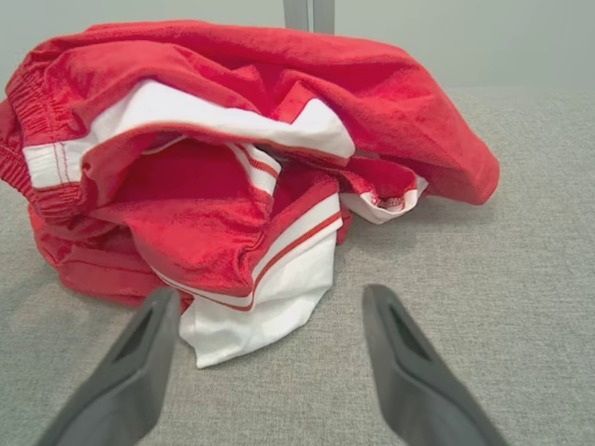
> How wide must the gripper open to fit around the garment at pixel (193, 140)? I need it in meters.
0.225
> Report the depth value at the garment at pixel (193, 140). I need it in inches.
8.9
